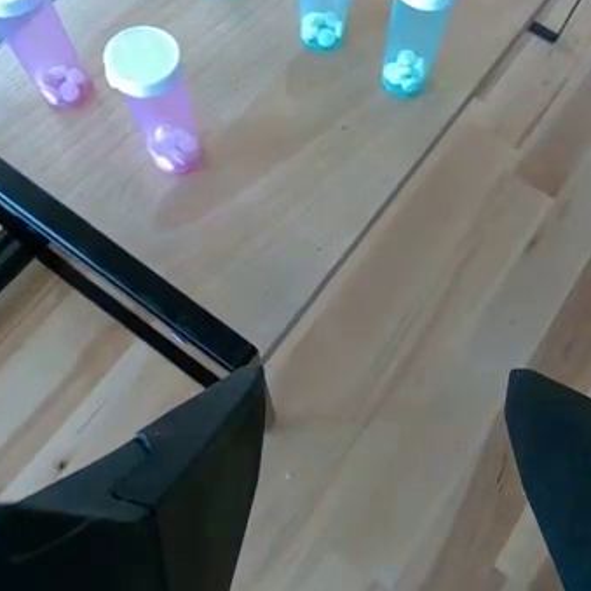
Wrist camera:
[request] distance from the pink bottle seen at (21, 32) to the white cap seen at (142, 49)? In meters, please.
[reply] Approx. 0.061 meters.
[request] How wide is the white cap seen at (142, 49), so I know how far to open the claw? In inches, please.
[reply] Approx. 1.0 inches.
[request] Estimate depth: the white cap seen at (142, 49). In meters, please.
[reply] Approx. 0.197 meters.
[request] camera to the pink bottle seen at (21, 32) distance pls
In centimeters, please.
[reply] Approx. 21.8 centimeters.
